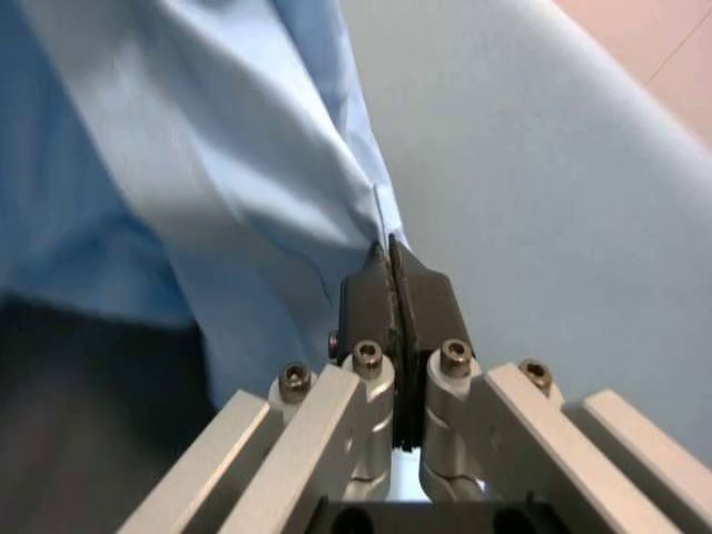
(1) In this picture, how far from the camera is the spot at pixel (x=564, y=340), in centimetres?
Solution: 43.1cm
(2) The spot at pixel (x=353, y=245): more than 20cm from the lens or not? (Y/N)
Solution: N
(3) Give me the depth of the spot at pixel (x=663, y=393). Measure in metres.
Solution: 0.368m
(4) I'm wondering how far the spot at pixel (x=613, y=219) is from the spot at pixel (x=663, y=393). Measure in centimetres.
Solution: 14.5cm
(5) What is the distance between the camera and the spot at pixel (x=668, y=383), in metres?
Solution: 0.366m
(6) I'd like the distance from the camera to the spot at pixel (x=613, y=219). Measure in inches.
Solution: 15.8in
